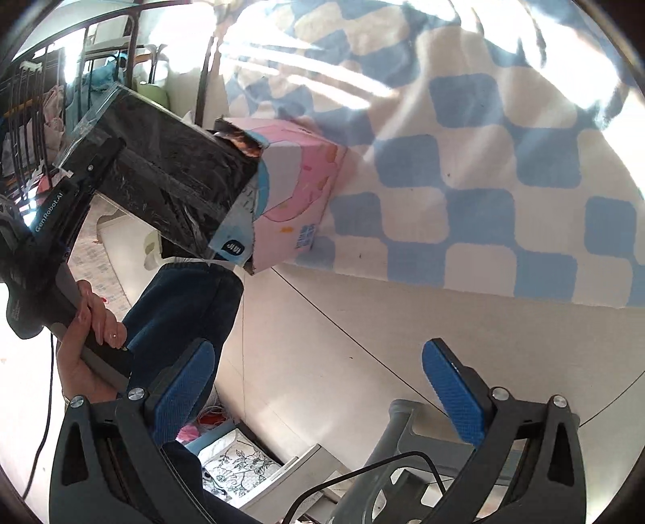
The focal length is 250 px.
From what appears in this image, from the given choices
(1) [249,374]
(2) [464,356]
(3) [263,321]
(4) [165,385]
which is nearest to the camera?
(4) [165,385]

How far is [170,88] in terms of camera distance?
0.474 m

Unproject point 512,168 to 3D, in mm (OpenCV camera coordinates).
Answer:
(152, -80, 138)

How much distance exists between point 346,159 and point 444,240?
130mm

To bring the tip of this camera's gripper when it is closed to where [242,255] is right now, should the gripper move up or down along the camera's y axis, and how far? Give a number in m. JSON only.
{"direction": "up", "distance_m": 0.052}

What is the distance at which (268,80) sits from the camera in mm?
261

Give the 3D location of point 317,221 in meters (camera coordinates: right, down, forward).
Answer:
(0.000, -0.058, 0.295)

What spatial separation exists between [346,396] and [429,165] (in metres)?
0.386

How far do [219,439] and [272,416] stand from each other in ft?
2.302

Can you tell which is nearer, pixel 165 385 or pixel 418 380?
pixel 165 385

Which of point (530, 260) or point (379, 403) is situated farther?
point (379, 403)

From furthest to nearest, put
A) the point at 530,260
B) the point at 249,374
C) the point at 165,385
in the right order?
the point at 249,374
the point at 530,260
the point at 165,385

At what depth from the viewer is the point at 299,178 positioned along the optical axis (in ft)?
0.719

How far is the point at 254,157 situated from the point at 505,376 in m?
0.326

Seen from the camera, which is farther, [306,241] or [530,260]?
[306,241]

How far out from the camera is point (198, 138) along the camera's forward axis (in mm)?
167

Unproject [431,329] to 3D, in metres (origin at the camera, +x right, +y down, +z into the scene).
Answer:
(0.124, 0.065, 0.248)

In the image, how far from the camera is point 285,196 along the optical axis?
8.76 inches

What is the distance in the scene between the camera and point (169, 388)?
2.54 inches

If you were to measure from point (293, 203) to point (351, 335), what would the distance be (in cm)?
20.2

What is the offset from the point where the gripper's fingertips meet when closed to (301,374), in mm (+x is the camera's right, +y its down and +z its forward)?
(-36, 178, 355)

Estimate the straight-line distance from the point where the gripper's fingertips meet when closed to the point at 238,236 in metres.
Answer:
0.147

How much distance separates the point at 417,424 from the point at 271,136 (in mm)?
416

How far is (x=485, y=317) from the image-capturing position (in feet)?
0.651

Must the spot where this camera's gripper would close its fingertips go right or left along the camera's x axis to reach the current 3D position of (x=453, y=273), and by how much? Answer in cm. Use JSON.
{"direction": "right", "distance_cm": 12.6}

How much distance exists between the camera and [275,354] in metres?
0.528

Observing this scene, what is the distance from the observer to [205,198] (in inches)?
7.83
